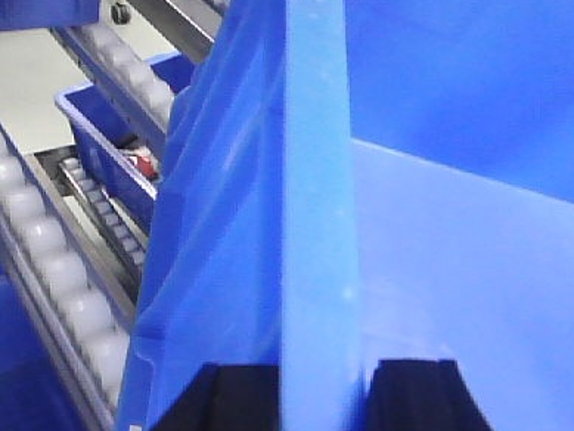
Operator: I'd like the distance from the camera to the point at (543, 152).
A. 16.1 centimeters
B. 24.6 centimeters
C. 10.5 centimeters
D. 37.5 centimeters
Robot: D.
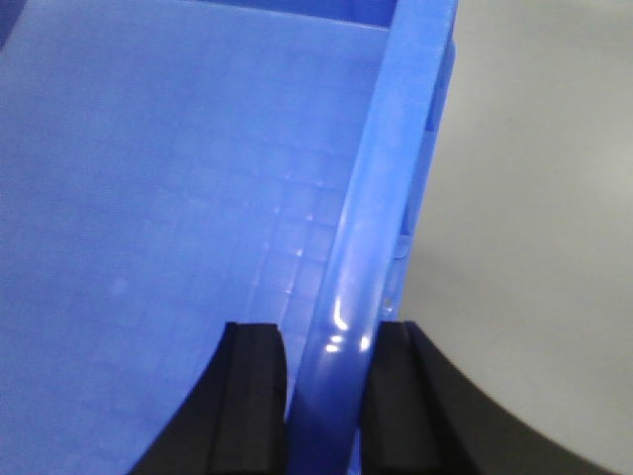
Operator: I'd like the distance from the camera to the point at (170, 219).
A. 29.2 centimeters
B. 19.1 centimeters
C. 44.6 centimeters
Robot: A.
